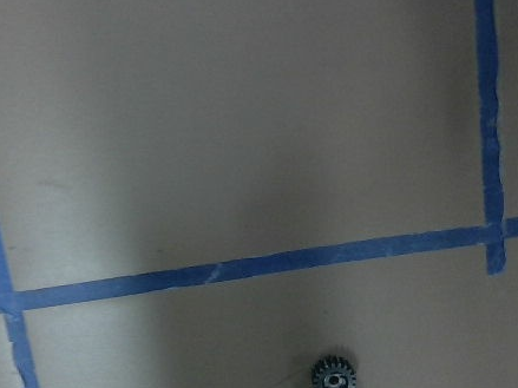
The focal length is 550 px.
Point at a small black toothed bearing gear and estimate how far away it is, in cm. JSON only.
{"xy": [333, 375], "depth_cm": 27.7}
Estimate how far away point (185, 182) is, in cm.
26.3
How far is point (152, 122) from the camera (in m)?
0.258
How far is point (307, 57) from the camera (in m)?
0.252
